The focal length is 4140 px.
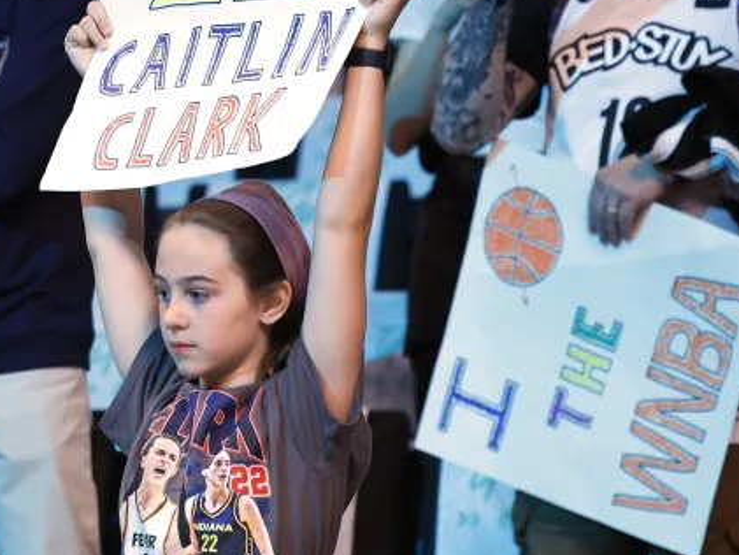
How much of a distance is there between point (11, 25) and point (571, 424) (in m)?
1.37

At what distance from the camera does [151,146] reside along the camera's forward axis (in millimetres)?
4673

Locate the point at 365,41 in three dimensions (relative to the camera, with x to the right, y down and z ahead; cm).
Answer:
(0, -27, 481)

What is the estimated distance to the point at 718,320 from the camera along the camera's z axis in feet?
21.2

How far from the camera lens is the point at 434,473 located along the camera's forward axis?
352 inches

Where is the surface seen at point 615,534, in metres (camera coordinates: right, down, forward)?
(0.40, 0.41, 6.70)

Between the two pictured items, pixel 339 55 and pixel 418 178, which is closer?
pixel 339 55

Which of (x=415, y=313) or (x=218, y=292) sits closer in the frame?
(x=218, y=292)

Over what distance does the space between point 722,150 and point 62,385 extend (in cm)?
153

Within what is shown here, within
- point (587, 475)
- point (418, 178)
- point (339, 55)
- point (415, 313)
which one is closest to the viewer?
point (339, 55)

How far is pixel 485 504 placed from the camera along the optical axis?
872 cm

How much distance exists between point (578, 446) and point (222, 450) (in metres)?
1.80

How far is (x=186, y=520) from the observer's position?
485 centimetres

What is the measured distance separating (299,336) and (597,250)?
165 centimetres

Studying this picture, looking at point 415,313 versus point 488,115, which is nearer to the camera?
point 488,115

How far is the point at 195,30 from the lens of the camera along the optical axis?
489cm

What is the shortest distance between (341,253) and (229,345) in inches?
7.7

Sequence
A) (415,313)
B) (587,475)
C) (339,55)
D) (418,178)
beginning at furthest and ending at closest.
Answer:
(418,178)
(415,313)
(587,475)
(339,55)

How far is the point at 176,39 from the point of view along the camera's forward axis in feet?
16.1

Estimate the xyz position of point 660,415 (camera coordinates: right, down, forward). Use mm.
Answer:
(457, 216, 6504)

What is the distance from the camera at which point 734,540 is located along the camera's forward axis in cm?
659

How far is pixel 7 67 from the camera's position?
723 centimetres

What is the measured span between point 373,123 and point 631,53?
1869mm
